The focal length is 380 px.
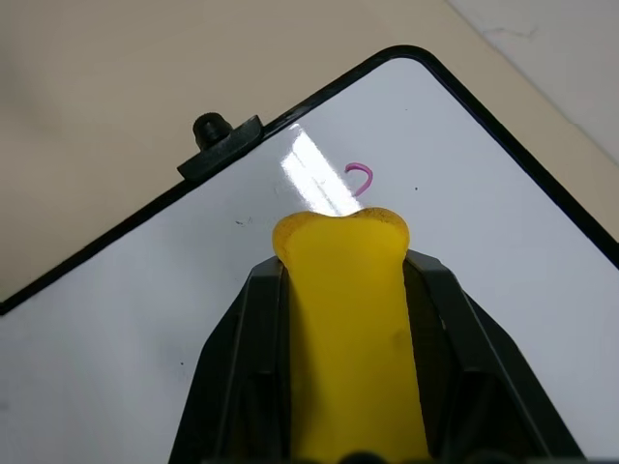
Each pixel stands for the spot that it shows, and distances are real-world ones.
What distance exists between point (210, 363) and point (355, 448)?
36mm

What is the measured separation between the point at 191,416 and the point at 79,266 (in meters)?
0.092

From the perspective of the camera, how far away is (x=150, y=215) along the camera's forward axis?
12.9cm

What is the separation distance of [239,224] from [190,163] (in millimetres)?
27

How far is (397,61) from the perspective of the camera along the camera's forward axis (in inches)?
5.37

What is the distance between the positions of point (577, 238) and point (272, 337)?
9.8 centimetres

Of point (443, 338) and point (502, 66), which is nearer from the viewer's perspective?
point (443, 338)

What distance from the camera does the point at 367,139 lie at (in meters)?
0.128

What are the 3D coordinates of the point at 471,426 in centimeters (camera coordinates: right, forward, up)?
(2.9, 6.5, -3.3)

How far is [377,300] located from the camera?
85mm

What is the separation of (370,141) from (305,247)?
0.183ft

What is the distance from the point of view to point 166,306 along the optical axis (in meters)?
0.120

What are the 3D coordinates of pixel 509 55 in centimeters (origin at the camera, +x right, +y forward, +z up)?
(7.6, 14.0, 6.5)

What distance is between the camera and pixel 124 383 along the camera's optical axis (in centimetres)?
11.6

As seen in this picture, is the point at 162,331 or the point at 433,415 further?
the point at 162,331

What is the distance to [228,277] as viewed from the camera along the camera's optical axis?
0.119 m

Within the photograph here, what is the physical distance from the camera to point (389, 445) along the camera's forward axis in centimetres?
7.7

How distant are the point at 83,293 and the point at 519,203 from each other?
14.2 centimetres

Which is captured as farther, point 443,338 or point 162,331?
point 162,331

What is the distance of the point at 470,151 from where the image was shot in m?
0.122

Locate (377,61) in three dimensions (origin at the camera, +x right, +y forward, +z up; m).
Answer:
(0.027, 0.138, 0.062)
